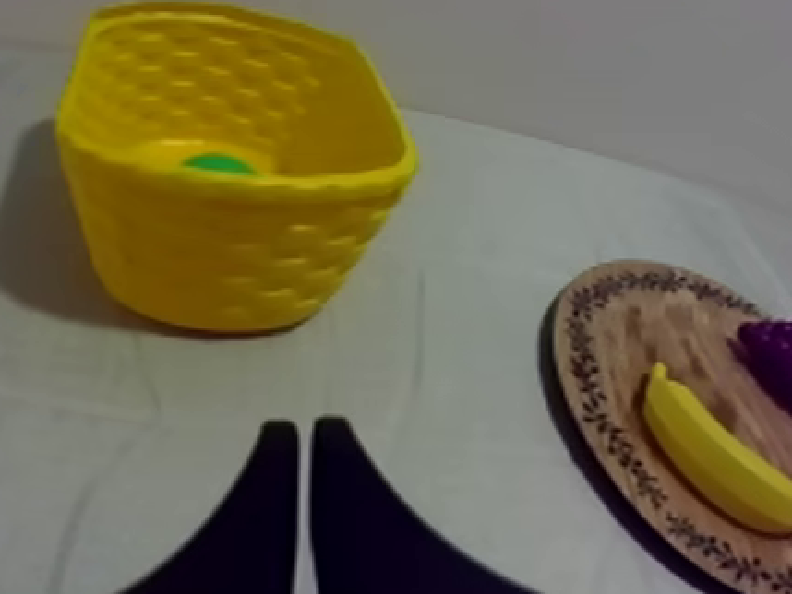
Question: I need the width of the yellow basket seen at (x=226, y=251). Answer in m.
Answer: 0.168 meters

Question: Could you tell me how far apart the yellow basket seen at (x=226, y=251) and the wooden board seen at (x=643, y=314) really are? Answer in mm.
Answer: 345 millimeters

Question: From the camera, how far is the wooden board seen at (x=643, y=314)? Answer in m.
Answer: 0.507 meters

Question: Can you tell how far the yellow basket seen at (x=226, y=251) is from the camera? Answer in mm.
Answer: 346 millimeters

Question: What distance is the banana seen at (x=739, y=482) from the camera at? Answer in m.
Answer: 0.353 meters

